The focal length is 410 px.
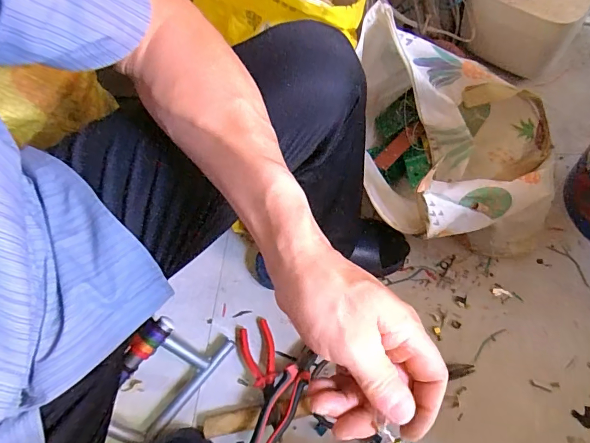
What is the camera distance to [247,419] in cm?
70.3

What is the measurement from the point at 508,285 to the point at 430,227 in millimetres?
283

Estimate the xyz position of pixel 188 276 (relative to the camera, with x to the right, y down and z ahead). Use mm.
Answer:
(-191, 101, 821)

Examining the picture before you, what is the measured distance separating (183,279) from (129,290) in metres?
0.403

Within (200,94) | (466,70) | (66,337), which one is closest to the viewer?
(200,94)

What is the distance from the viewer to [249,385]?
0.747m

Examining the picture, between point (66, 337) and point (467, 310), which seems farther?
point (467, 310)

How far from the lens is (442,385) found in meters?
0.256

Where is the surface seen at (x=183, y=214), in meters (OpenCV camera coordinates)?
(-0.124, -0.011, 0.505)

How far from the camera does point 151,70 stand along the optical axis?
1.051ft

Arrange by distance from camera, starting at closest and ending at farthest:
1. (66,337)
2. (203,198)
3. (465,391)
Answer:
(66,337) → (203,198) → (465,391)

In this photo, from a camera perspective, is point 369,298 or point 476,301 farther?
point 476,301

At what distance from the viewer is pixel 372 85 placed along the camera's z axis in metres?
0.718

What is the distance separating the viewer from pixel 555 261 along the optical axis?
27.60 inches

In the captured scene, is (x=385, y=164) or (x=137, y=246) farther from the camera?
(x=385, y=164)

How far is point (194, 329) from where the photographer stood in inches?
31.74

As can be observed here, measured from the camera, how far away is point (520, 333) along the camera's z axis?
0.660 meters

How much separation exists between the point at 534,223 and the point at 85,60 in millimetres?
634

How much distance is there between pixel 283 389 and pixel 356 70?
0.526 m

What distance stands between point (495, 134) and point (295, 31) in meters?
0.461

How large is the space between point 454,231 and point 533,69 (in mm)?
500

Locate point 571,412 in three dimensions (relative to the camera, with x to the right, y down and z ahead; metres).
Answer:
(0.449, 0.309, 0.611)

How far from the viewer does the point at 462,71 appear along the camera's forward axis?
57.2cm
